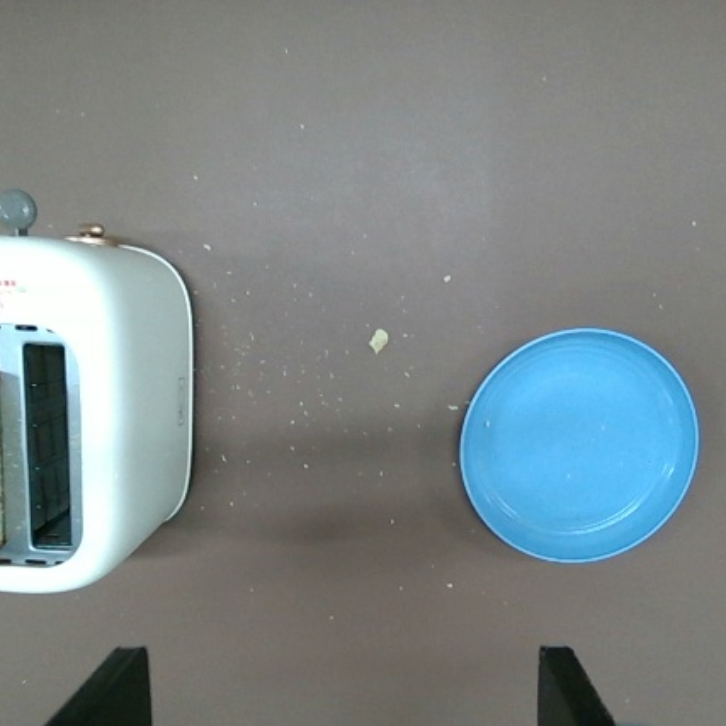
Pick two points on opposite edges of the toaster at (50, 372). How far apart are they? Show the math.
Actual size ≈ 21.4 cm
Edges: (37, 237), (72, 587)
Size in pixels = √((72 - 37)² + (587 - 237)²) = 352 px
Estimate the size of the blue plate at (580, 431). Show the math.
Actual size ≈ 19.9 cm
Edges: (493, 531), (664, 360)
Size in pixels = √((664 - 493)² + (531 - 360)²) = 242 px
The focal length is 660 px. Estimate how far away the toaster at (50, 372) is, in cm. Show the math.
Depth = focal length · actual size / size in pixels = 660 · 21.4 / 352 = 40.1 cm
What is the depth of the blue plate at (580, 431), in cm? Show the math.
Depth = focal length · actual size / size in pixels = 660 · 19.9 / 242 = 54.3 cm
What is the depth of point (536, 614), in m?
0.595
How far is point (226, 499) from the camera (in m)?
0.572
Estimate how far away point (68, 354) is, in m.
0.387
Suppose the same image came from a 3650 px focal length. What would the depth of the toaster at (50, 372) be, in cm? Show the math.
Depth = focal length · actual size / size in pixels = 3650 · 21.4 / 352 = 221.9 cm
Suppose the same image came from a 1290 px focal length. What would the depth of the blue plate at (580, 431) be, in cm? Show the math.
Depth = focal length · actual size / size in pixels = 1290 · 19.9 / 242 = 106.1 cm
